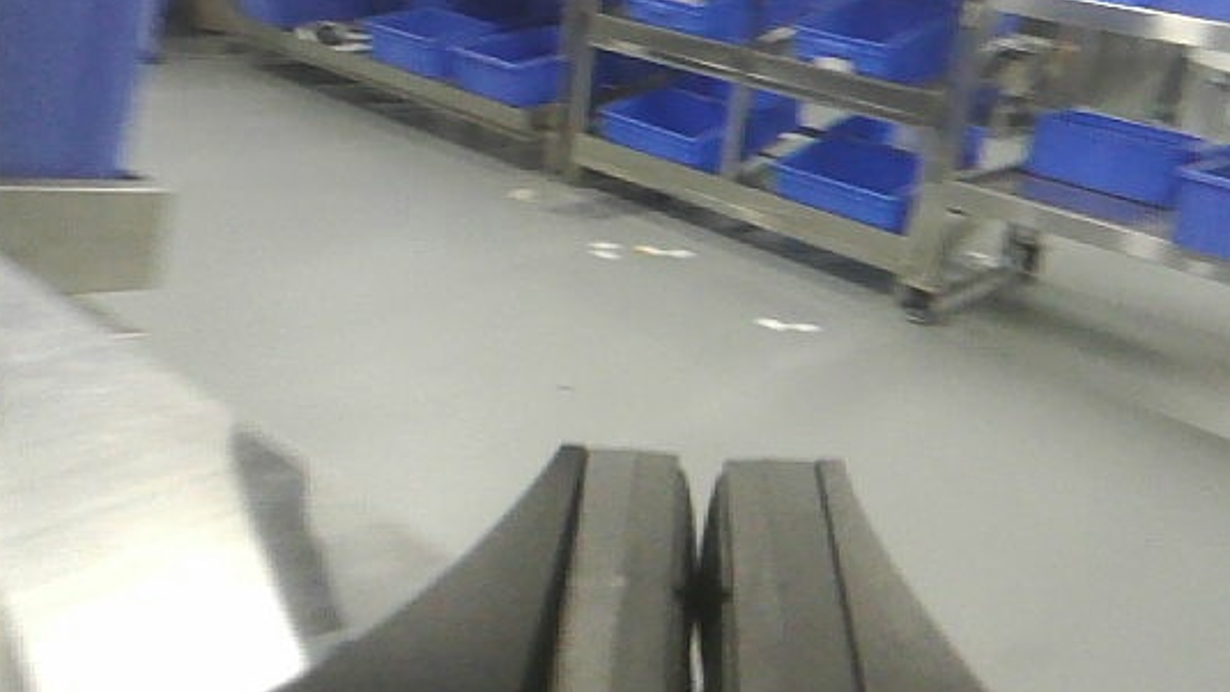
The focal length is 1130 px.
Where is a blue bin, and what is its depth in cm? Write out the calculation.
Position in the image: (1095, 150)
Edge pixels: (1106, 191), (1124, 120)
Apparent size = √((1124 − 1106)² + (191 − 120)²) = 73 px
Actual size ≈ 17.9 cm
Distance from the camera = focal length × actual size / apparent size = 1130 × 17.9 / 73 = 277.1 cm
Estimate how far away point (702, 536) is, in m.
0.104
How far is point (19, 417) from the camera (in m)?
0.411
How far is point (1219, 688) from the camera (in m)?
1.638
